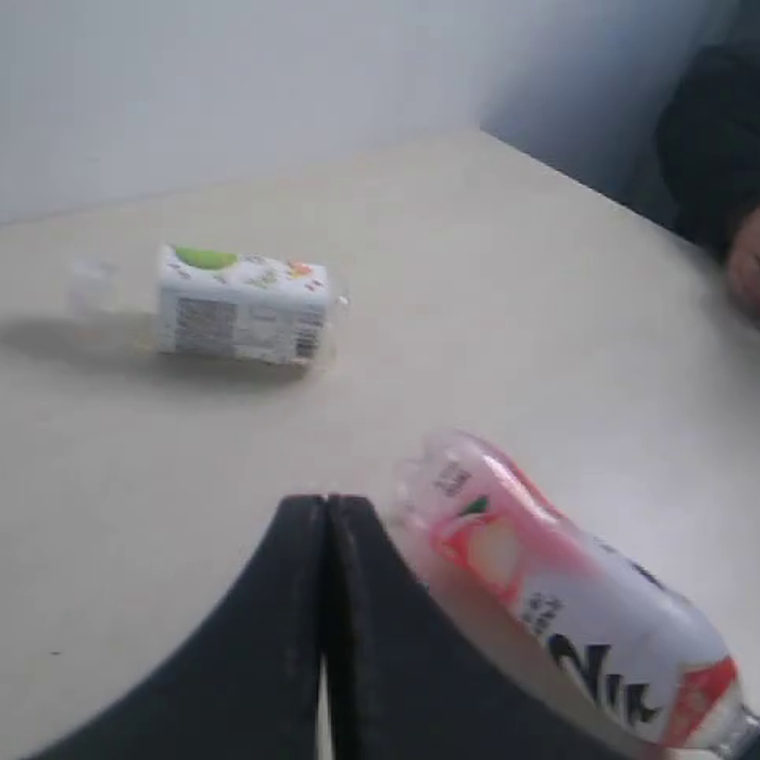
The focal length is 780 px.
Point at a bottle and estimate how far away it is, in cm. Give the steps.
Pixel: (646, 656)
Edge pixels: (554, 659), (640, 569)
Size in the image = √((640 - 554)² + (659 - 569)²) = 124 px
True size ≈ 5.9 cm
Depth = focal length × true size / size in the image = 780 × 5.9 / 124 = 37.1 cm
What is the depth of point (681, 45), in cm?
121.6
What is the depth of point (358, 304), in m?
0.625
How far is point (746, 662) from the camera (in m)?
0.420
